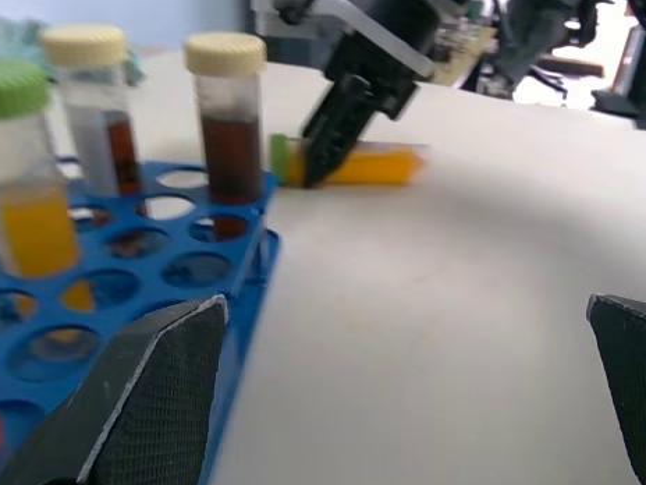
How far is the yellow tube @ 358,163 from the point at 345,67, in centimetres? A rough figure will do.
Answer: 7
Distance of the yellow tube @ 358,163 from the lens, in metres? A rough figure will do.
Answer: 0.38
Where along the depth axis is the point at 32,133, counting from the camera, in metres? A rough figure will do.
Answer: 0.19
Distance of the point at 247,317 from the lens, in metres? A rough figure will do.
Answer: 0.26
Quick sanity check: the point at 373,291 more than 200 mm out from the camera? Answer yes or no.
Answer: Yes
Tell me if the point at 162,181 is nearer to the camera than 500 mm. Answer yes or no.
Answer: Yes
